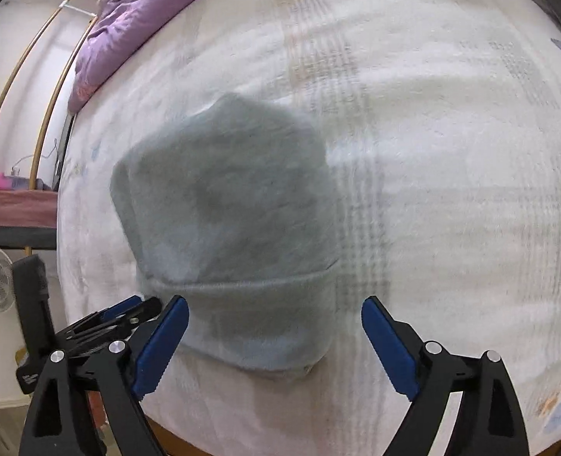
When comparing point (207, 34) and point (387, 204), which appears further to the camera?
point (207, 34)

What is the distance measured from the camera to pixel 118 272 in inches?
13.92

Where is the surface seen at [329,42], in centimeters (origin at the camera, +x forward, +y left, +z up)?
(20.9, -5.8, 21.3)

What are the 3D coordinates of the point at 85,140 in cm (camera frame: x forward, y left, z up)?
(49.4, 57.5, 26.5)

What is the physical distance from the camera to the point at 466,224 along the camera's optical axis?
0.493 ft

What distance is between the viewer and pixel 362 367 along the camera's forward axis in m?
0.181

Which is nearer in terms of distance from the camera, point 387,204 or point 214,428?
point 387,204

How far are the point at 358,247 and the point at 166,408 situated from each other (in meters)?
0.434

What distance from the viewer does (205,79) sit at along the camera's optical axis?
11.15 inches

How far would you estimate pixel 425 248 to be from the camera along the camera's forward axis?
6.53 inches

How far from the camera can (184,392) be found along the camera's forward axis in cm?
27.7

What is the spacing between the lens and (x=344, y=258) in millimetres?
195

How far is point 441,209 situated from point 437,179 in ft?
0.085

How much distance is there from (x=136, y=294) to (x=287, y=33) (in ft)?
1.469

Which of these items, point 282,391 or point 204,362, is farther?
point 204,362

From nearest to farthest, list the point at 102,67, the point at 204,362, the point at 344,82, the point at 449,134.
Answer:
the point at 449,134 < the point at 344,82 < the point at 204,362 < the point at 102,67

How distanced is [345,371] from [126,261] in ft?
1.200

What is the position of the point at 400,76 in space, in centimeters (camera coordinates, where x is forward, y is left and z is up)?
(17.7, -11.9, 14.8)

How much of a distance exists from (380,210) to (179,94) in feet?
1.083

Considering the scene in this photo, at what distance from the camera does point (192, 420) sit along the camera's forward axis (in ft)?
0.910

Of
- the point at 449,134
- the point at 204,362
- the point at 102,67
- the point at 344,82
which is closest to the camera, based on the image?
the point at 449,134

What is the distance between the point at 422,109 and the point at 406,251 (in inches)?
5.14

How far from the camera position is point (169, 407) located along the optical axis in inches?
11.85
